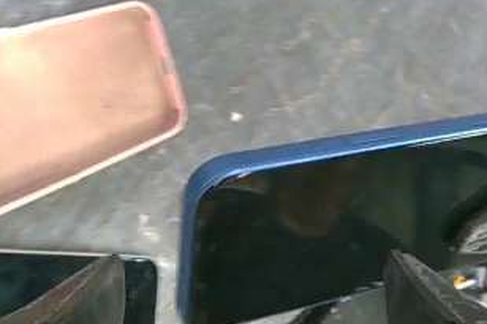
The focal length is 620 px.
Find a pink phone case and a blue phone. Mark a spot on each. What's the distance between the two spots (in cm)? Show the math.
Pink phone case: pixel (59, 97), depth ≈ 30.6 cm
Blue phone: pixel (291, 226), depth ≈ 17.8 cm
Difference in the image plane ≈ 12.2 cm
Depth difference = 30.6 - 17.8 = 12.8 cm
Straight-line distance = √(difference in the image plane² + depth difference²) = √(12.2² + 12.8²) = 17.7 cm
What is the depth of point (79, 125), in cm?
31.4
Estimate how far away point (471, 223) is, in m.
0.212
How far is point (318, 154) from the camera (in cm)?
16.5
